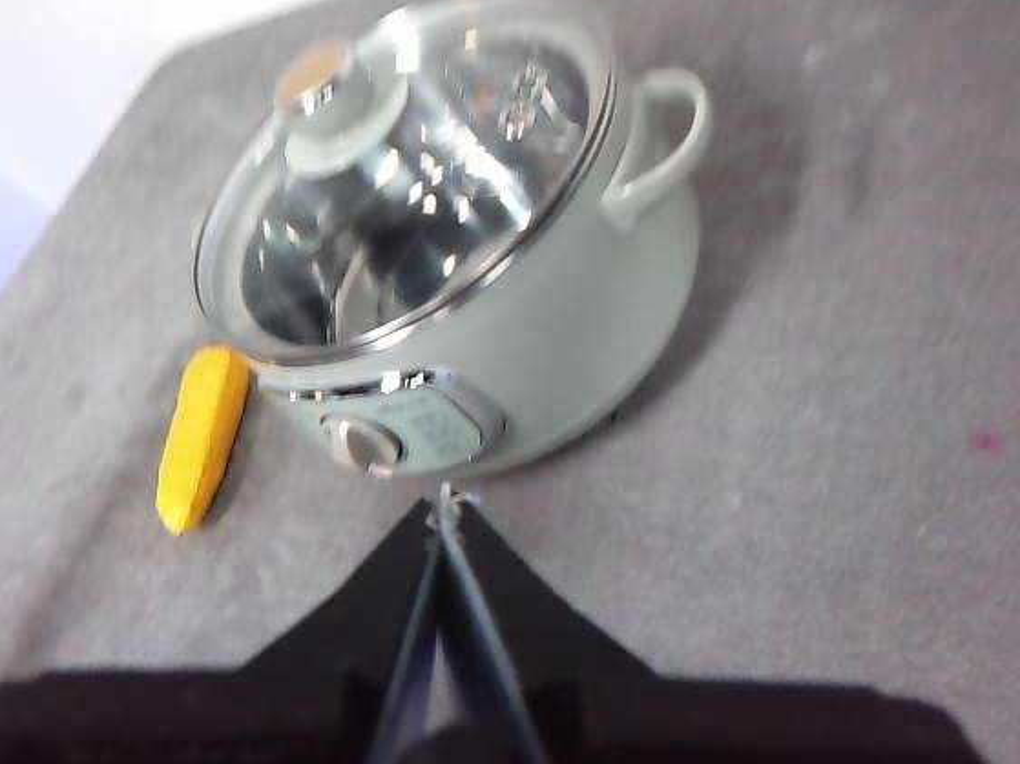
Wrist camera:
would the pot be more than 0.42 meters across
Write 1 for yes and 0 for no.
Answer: 0
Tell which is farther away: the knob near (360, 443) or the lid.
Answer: The lid
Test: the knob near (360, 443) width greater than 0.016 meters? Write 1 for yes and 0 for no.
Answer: 1
